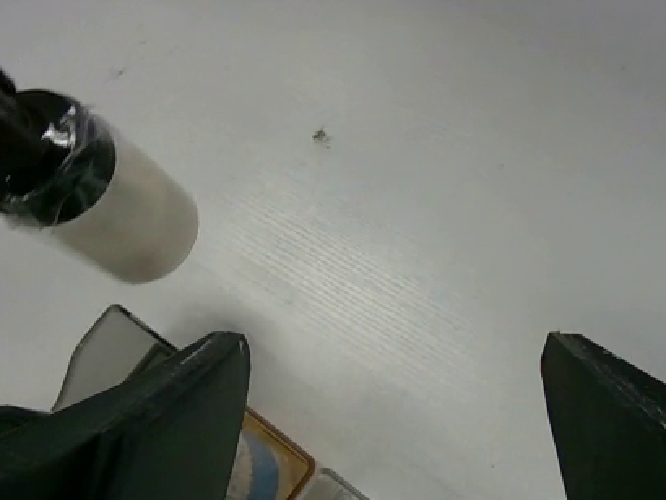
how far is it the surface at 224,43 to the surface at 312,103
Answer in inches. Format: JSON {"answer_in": 4.1}
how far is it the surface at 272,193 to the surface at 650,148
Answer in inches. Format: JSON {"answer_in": 11.1}
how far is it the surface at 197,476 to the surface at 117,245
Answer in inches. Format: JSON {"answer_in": 8.6}
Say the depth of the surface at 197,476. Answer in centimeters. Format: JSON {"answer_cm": 11.7}
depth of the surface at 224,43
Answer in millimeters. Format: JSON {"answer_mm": 555}
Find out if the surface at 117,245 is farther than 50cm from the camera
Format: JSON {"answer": false}
